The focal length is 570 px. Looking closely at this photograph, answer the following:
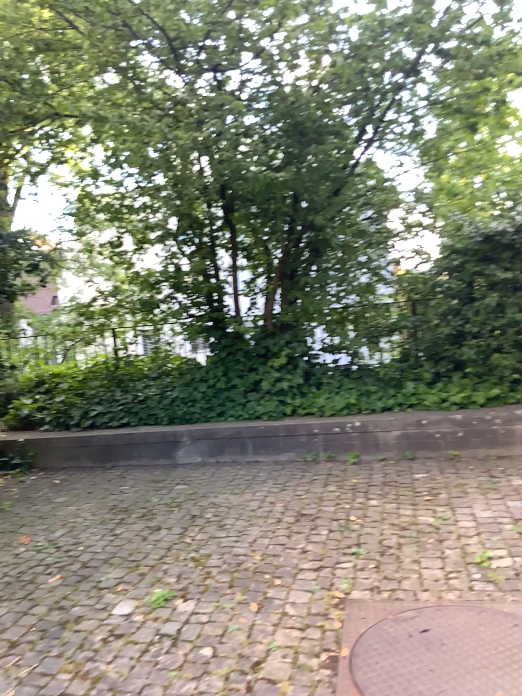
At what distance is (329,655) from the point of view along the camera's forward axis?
7.17 ft

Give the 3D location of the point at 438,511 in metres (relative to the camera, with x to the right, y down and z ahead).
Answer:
(1.09, 1.05, 3.51)

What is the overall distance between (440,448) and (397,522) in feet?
4.30

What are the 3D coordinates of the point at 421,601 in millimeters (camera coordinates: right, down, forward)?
(712, 1148, 2529)

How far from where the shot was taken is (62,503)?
4.19 m

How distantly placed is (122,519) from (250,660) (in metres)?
1.83

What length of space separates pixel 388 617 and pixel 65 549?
75.3 inches

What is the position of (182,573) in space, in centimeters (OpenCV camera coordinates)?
(-40, 120, 295)

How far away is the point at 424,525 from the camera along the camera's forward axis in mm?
3340

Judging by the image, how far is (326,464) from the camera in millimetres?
4695

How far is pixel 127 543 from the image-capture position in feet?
11.1

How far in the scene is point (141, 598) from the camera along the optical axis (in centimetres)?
271

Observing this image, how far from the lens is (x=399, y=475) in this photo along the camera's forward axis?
4.25 metres

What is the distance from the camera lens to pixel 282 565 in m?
2.98

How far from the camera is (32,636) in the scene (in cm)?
242

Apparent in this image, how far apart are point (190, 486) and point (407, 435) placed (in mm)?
1818
